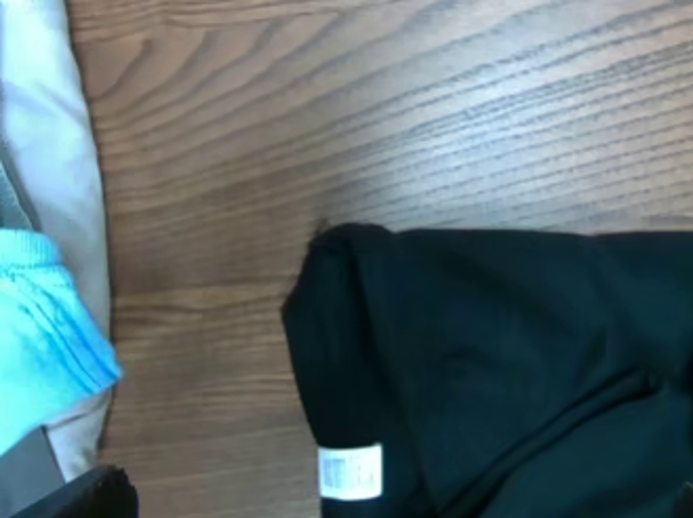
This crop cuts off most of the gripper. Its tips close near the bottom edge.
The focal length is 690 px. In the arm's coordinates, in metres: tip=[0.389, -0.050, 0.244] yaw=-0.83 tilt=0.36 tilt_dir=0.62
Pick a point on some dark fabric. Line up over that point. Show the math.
Dark fabric: pixel (569, 373)
Spot straight below the gripper: (381, 284)
Error right in the picture: about 0.094 m
Error up in the picture: about -0.044 m
Picture right, in the arm's axes = (cos(yaw), sin(yaw)) = (cos(-0.83), sin(-0.83)) = (0.675, -0.738)
Picture up, in the arm's axes = (-sin(yaw), cos(yaw)) = (0.738, 0.675)
Move = error right * picture right + error up * picture up = 0.094 * (0.675, -0.738) + (-0.044) * (0.738, 0.675) = (0.031, -0.099) m
New position = tip + move = (0.389, -0.050) + (0.031, -0.099) = (0.420, -0.149) m
Length of the move = sqrt(0.031^2 + (-0.099)^2) = 0.104 m
Lined up before the move (within 0.02 m)? 0.104 >= 0.02, so no
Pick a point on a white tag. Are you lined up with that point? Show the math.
White tag: pixel (350, 468)
Spot straight below the gripper: (381, 284)
Error right in the picture: about -0.015 m
Error up in the picture: about -0.093 m
Picture right, in the arm's axes = (cos(yaw), sin(yaw)) = (cos(-0.83), sin(-0.83)) = (0.675, -0.738)
Picture up, in the arm's axes = (-sin(yaw), cos(yaw)) = (0.738, 0.675)
Move = error right * picture right + error up * picture up = -0.015 * (0.675, -0.738) + (-0.093) * (0.738, 0.675) = (-0.079, -0.052) m
New position = tip + move = (0.389, -0.050) + (-0.079, -0.052) = (0.310, -0.102) m
Length of the move = sqrt((-0.079)^2 + (-0.052)^2) = 0.095 m
Lined up (within 0.02 m)? 0.095 >= 0.02, so no
